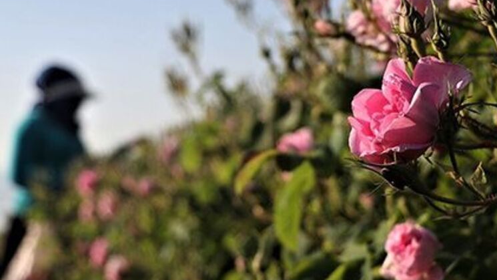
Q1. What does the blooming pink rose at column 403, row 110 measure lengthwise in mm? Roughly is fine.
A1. Somewhere around 71 millimeters.

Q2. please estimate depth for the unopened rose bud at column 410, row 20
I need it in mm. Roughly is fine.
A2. It's about 797 millimeters away.

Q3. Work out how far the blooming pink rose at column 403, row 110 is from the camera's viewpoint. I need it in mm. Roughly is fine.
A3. Around 753 millimeters.

